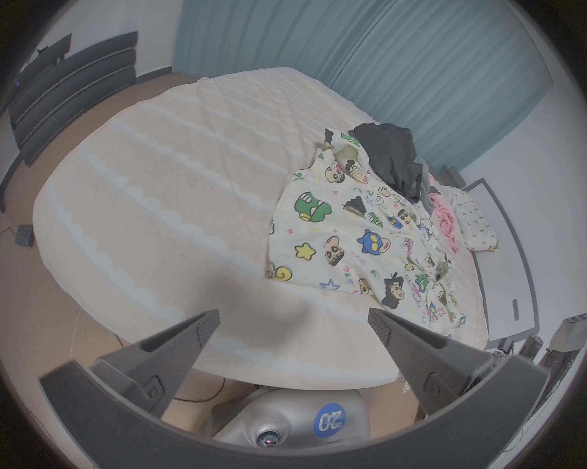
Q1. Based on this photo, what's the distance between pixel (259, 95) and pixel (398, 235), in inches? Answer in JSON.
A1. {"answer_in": 20.3}

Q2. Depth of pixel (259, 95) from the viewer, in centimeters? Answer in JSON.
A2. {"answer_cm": 35.5}

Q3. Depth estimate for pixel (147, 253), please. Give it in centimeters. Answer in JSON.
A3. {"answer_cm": 11.5}

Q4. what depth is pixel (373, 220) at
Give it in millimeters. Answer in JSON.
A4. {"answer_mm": 277}

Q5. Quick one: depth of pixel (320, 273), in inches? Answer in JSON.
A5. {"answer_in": 6.6}

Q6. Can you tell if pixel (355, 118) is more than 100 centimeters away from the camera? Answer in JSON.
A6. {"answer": false}

